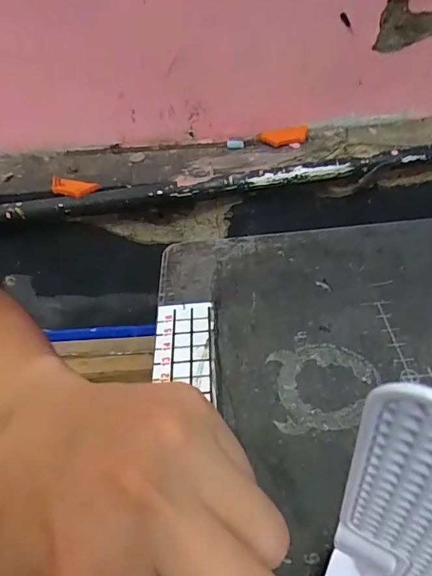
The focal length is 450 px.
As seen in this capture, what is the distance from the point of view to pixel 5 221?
62.6cm

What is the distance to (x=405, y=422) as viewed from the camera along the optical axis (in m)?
0.073

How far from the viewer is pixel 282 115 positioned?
0.844 m

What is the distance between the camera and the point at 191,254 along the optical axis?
29.6 cm

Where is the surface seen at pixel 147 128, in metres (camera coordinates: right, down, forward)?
(-0.111, -0.257, 0.720)

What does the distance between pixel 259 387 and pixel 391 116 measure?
591 millimetres

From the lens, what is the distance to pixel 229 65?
0.662m

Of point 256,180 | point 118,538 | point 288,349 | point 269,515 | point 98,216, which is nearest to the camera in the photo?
point 118,538

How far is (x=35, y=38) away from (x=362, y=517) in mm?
613

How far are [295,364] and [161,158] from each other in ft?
1.642

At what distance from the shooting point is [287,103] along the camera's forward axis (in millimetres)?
821

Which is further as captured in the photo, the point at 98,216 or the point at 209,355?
the point at 98,216

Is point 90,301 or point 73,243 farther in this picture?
point 90,301

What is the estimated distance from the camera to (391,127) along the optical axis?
2.164 ft

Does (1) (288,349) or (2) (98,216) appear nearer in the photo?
(1) (288,349)

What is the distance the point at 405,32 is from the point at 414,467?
658 millimetres

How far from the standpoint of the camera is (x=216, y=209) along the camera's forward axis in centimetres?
63.9

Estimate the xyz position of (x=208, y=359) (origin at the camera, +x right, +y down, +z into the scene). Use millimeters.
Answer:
(-4, 37, 231)

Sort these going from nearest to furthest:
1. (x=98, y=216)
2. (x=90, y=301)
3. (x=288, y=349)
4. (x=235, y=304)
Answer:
(x=288, y=349) < (x=235, y=304) < (x=98, y=216) < (x=90, y=301)

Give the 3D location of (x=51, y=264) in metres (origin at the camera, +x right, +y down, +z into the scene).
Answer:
(-0.253, -0.036, 0.688)

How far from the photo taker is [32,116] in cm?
78.6

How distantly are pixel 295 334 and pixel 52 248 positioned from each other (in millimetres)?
529

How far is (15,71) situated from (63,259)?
0.288m
